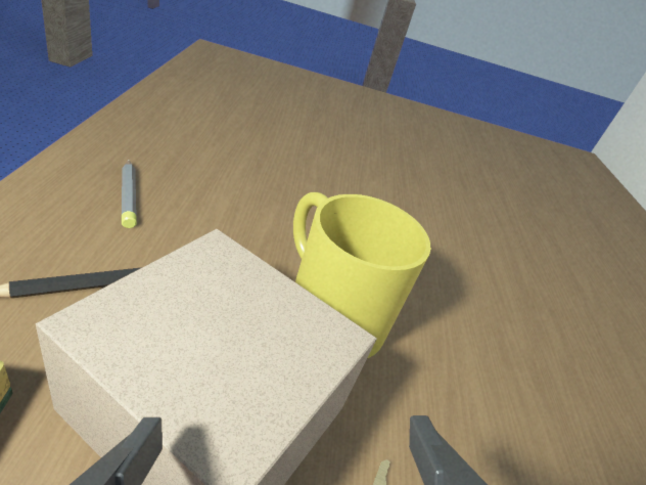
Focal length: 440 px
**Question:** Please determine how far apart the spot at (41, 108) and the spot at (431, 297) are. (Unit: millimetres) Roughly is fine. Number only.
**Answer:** 1761

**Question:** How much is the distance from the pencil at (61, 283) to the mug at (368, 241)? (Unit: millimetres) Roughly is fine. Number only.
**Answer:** 206

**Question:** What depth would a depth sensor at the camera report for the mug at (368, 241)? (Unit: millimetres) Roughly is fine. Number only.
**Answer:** 327

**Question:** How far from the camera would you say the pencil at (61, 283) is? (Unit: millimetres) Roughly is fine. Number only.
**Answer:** 283

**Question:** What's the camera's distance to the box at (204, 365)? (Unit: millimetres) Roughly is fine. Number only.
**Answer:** 194

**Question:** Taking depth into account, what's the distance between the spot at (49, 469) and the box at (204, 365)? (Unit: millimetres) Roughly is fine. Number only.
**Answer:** 96

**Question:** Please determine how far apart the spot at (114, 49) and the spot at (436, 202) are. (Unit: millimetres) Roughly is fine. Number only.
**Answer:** 2277

